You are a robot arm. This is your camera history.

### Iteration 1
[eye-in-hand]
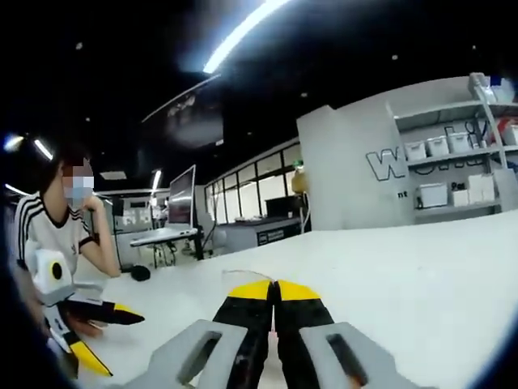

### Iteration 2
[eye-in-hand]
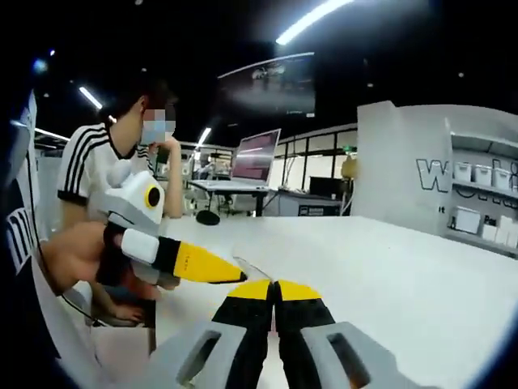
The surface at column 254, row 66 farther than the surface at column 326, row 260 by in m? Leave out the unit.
0.32
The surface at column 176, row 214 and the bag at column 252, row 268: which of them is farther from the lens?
surface at column 176, row 214
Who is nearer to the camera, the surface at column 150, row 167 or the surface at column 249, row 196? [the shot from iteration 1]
surface at column 150, row 167
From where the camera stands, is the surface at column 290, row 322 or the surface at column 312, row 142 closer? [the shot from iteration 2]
surface at column 290, row 322
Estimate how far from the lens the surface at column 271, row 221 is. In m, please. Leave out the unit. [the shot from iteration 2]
0.69
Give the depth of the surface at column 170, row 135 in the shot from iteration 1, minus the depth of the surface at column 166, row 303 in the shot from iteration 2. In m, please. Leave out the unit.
0.49
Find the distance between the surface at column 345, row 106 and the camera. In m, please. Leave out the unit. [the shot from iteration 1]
2.41
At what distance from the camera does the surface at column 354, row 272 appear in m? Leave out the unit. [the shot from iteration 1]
0.37
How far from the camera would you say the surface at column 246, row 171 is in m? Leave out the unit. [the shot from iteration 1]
5.02
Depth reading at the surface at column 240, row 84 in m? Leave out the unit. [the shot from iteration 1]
2.10
